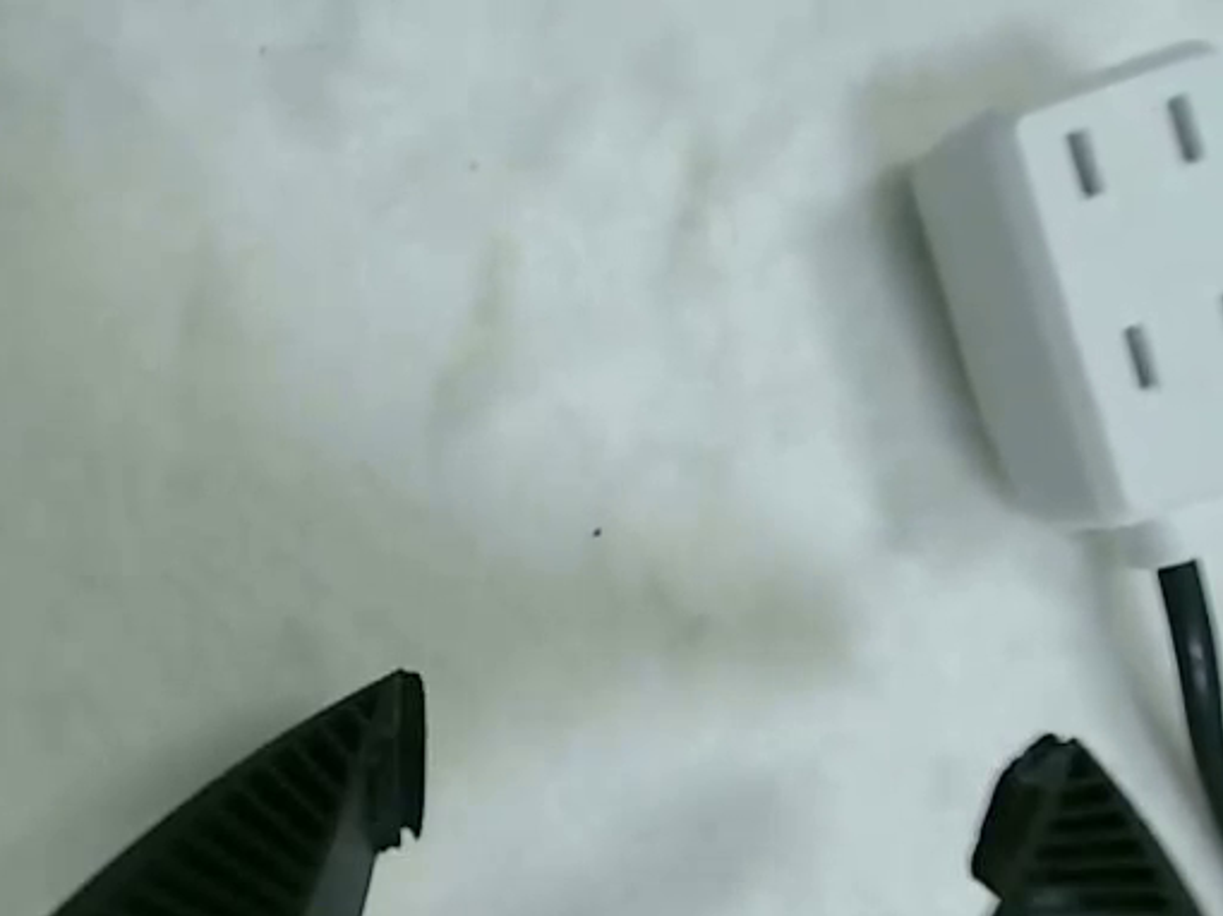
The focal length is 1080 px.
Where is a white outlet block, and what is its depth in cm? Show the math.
Position in the image: (1116, 315)
Opposite edges: (1073, 97), (1073, 521)
Size in pixels = 521 - 97 = 424 px
Actual size: about 4.8 cm
Distance from the camera = focal length * actual size / size in pixels = 1080 * 4.8 / 424 = 12.2 cm
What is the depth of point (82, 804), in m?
0.137
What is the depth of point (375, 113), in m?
0.136
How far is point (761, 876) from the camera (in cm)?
14.5
